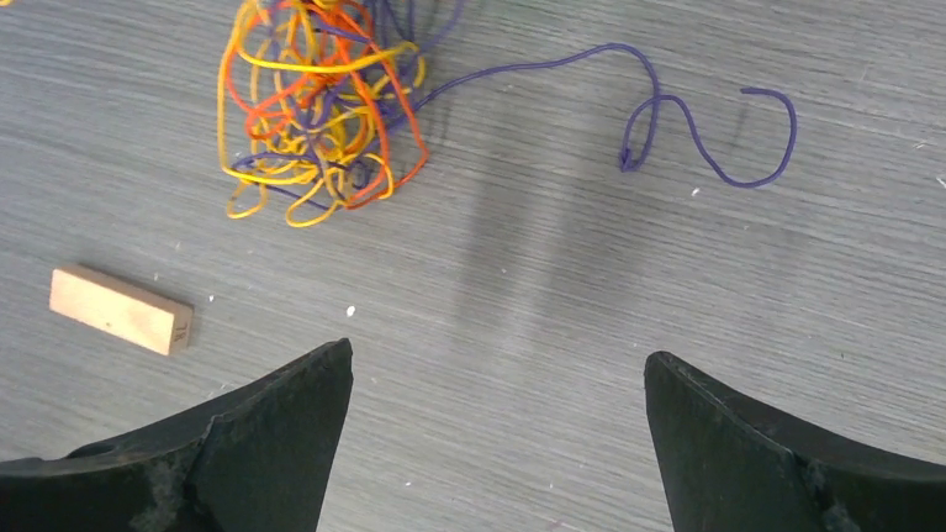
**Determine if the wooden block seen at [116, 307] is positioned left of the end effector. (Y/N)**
Y

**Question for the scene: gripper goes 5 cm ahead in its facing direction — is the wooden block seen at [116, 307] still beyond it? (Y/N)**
Y

